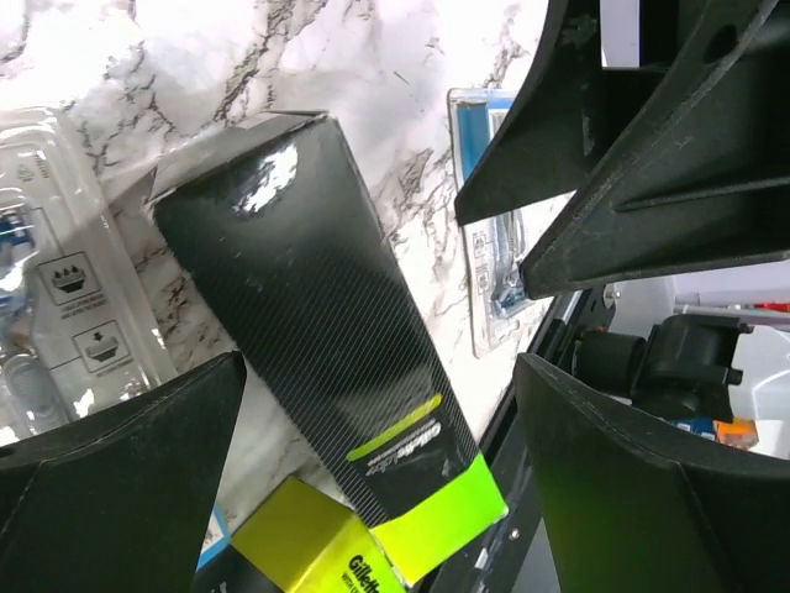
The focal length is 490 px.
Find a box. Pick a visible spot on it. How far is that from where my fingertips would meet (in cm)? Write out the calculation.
Where the fingertips would meet: pixel (377, 363), depth ≈ 14.9 cm
Box: pixel (267, 216), depth ≈ 12.8 cm
Forward = object depth - fingertip depth = 12.8 - 14.9 = -2.1 cm
Right of the fingertips ≈ -2.8 cm
Down from the fingertips ≈ -4.1 cm
Total distance = sqrt(forward^2 + right^2 + down^2) = sqrt((-2.1)^2 + (-2.8)^2 + (-4.1)^2) = 5.4 cm
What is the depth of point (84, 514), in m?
0.075
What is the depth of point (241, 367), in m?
0.150
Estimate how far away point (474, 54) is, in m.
0.342
